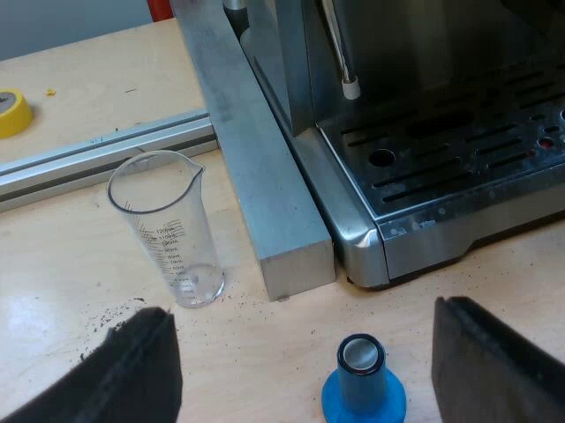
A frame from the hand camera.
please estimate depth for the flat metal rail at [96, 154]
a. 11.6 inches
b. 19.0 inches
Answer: b.
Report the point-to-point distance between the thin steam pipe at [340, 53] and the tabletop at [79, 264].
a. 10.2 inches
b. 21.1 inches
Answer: a.
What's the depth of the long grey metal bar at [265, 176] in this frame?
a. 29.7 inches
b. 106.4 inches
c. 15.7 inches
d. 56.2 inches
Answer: c.
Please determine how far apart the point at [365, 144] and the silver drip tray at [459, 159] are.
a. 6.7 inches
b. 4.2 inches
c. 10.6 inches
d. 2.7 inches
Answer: d.
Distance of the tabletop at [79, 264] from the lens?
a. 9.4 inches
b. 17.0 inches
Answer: b.
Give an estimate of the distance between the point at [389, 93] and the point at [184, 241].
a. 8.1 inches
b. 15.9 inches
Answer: a.
